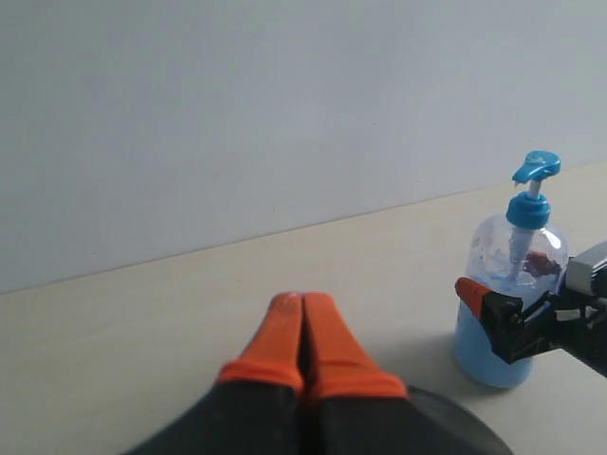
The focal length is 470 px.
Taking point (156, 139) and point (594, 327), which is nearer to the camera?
point (594, 327)

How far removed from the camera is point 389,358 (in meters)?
0.541

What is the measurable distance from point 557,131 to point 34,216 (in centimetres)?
81.0

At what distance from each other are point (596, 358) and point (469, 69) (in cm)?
45.2

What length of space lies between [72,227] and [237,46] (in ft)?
1.001

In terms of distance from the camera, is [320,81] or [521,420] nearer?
[521,420]

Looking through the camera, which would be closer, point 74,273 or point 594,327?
point 594,327

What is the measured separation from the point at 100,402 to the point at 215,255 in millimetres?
244

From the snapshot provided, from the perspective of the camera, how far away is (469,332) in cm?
49.8

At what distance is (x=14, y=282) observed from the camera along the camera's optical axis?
61.0 centimetres

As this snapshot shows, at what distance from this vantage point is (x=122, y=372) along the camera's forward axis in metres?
0.524

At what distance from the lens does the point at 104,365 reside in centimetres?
53.0

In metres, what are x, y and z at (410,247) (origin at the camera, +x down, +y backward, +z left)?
(0.062, -0.697, -0.162)

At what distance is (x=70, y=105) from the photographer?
1.678ft

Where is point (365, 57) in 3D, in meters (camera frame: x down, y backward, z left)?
(-0.192, -0.601, -0.082)

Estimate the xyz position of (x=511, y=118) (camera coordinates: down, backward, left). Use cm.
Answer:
(-14.1, -75.5, -33.7)

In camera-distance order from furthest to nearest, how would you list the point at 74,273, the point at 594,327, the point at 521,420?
the point at 74,273
the point at 521,420
the point at 594,327

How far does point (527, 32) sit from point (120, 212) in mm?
612

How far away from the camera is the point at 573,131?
0.824 metres

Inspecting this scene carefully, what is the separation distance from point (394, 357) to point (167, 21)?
1.472ft

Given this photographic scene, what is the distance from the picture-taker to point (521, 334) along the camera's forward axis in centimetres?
37.9

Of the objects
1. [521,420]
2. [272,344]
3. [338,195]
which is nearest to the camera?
[272,344]

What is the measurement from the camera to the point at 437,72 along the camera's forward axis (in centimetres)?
65.4
